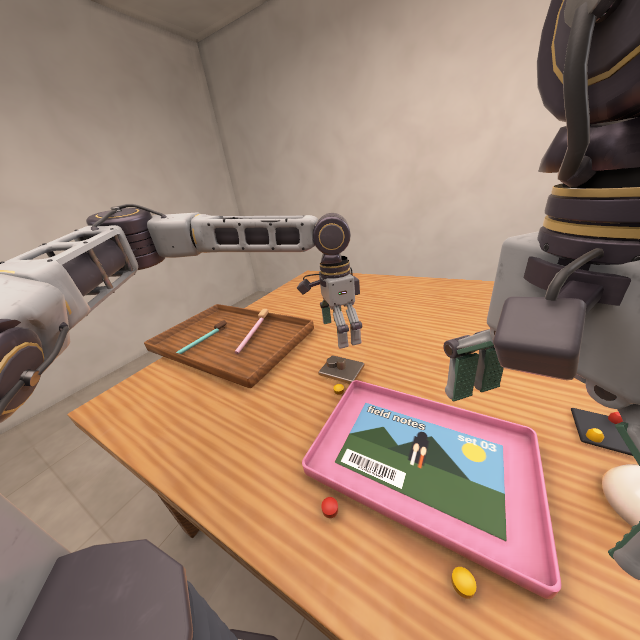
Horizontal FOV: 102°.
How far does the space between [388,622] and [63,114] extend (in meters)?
2.97

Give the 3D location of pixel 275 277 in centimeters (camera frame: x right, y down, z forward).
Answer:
(-58.1, -55.5, 337.5)

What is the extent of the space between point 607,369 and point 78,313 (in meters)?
0.50

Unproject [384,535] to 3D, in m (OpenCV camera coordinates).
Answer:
(0.100, 0.335, 0.402)

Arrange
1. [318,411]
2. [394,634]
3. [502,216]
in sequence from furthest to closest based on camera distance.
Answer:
[502,216]
[318,411]
[394,634]

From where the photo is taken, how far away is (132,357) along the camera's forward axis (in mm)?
2378

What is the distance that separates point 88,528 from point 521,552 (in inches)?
65.04

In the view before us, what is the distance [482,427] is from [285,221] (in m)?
0.58

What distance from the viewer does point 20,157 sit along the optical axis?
1.65 meters

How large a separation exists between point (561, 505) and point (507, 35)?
240.4cm

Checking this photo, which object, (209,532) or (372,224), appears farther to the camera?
(372,224)

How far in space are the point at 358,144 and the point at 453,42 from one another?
0.81 meters

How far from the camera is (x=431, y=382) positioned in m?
0.68

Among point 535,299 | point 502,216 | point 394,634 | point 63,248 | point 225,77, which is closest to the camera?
point 535,299

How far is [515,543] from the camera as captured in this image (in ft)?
1.22

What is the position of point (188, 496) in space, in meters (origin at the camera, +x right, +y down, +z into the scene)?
(-0.250, 0.335, 0.491)

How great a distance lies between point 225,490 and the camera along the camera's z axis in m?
0.49

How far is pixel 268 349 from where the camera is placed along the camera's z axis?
896mm

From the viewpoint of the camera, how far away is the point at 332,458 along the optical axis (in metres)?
0.52

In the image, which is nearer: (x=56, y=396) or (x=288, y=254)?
(x=56, y=396)

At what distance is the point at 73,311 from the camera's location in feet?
1.09

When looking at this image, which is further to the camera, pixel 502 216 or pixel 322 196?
pixel 322 196

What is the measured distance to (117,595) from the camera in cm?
20.0
